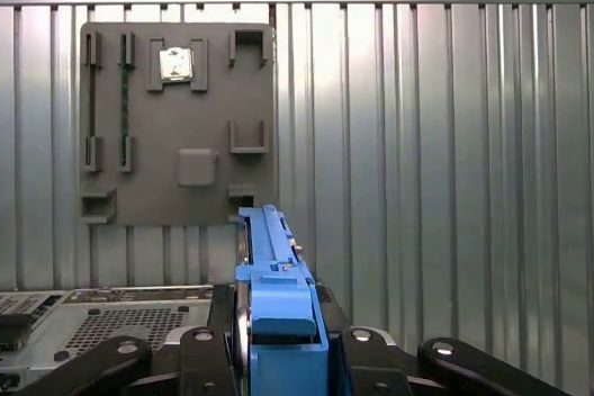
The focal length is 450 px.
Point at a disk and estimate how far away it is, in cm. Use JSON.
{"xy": [271, 275], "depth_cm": 13.8}
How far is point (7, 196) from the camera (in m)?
0.481
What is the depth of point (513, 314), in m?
0.498
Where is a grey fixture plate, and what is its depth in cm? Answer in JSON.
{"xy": [179, 120], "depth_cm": 47.9}
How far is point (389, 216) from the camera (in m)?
0.495
